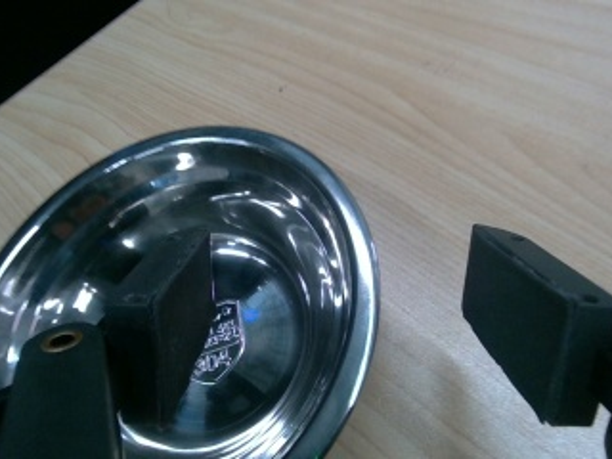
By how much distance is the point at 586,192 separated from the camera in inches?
6.30

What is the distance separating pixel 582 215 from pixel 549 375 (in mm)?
107

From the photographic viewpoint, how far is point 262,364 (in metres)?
0.150

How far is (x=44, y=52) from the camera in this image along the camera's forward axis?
1.198ft

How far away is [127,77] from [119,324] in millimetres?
253

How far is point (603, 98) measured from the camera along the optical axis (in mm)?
181

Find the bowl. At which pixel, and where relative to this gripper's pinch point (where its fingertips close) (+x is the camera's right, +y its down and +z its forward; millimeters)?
[282, 230], offset (-17, -6, 40)

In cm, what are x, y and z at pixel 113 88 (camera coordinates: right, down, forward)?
(-12.6, -9.2, 27.0)

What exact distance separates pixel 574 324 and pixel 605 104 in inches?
6.19

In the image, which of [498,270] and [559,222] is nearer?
[498,270]

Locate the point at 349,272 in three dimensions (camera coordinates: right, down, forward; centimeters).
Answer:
(1.2, 1.2, 11.4)

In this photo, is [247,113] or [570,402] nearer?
[570,402]

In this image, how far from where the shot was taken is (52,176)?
0.778ft

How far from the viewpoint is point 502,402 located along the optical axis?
0.129m

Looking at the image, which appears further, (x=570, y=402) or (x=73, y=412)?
(x=570, y=402)

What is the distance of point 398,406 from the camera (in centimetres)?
13.5

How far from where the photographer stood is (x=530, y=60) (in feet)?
0.664
